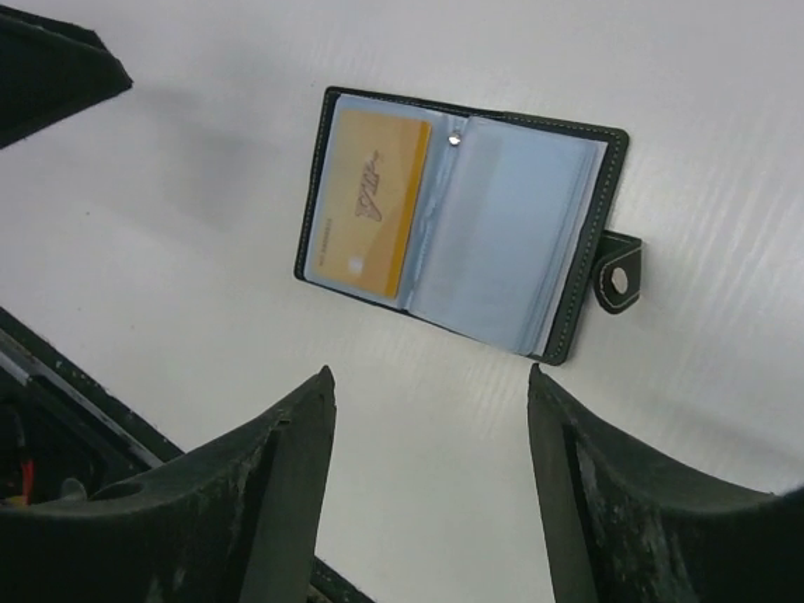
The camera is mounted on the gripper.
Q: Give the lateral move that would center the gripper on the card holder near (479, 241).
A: right 0.019 m
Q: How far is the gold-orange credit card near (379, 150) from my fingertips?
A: 0.157 m
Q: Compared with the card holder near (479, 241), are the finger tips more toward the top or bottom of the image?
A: bottom
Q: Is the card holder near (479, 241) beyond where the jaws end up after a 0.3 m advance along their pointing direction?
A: no
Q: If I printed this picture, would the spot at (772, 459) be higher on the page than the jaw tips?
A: no
